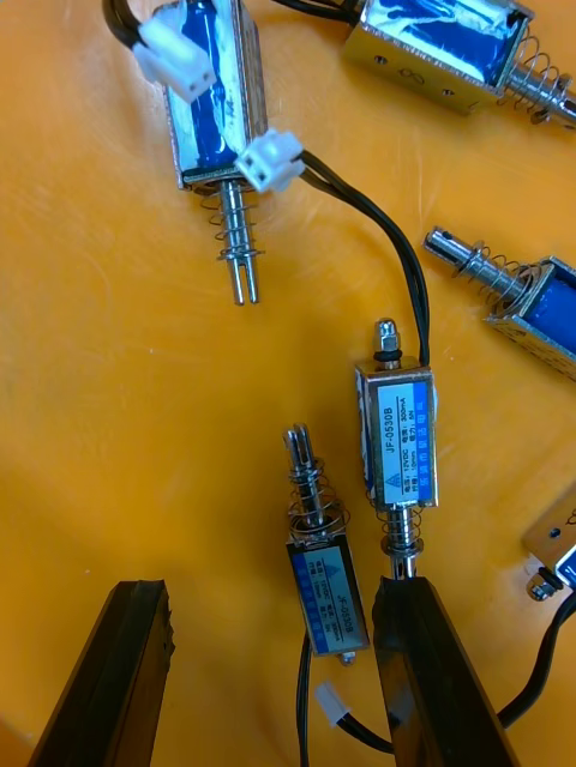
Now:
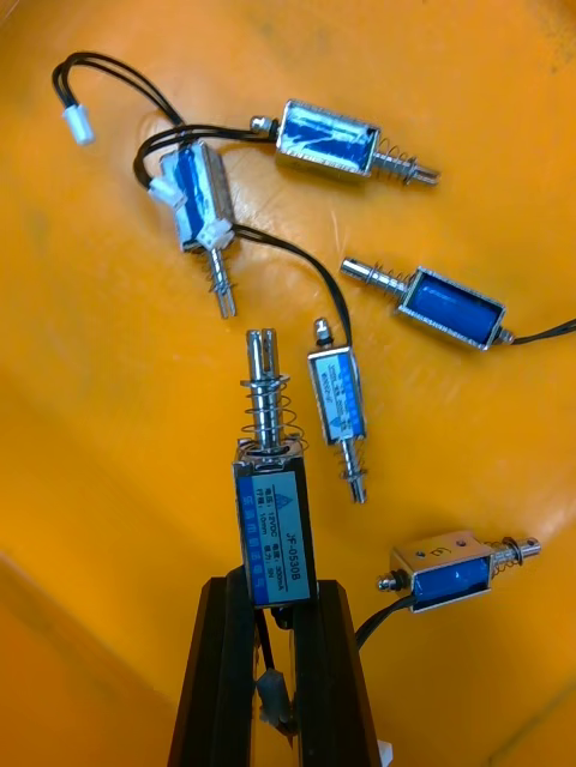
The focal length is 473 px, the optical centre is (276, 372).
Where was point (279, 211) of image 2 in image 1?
[337, 138]
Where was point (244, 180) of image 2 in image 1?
[286, 79]
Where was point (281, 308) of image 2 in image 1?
[322, 294]
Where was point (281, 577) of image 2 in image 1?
moved
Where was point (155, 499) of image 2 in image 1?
[108, 552]
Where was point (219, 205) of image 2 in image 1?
[251, 113]
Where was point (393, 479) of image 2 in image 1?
[446, 547]
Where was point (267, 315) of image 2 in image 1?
[296, 302]
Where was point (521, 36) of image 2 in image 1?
out of view
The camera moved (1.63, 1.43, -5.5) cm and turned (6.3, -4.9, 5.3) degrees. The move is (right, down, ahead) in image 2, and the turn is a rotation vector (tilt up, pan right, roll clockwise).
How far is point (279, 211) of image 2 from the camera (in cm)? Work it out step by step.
In image 1: (337, 138)
Lens distortion: small
With the camera's turn undone = (337, 138) rotated by (-6.3, 4.9, -5.3) degrees = (356, 191)
Disparity in x = 356 - 279 = 77 px
Pixels from centre = 356 - 276 = 80 px
Depth = (focal length × move right - pixels from centre × move ahead) / disparity = (473 × 1.63 - 80 × (-5.5)) / 77 = (770.99 - (-440)) / 77 = 1210.99 / 77 = 15.7 cm
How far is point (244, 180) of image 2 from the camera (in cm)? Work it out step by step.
In image 1: (286, 79)
Lens distortion: small
With the camera's turn undone = (286, 79) rotated by (-6.3, 4.9, -5.3) degrees = (301, 144)
Disparity in x = 301 - 244 = 57 px
Pixels from centre = 301 - 276 = 25 px
Depth = (focal length × move right - pixels from centre × move ahead) / disparity = (473 × 1.63 - 25 × (-5.5)) / 57 = (770.99 - (-137.5)) / 57 = 908.49 / 57 = 15.9 cm
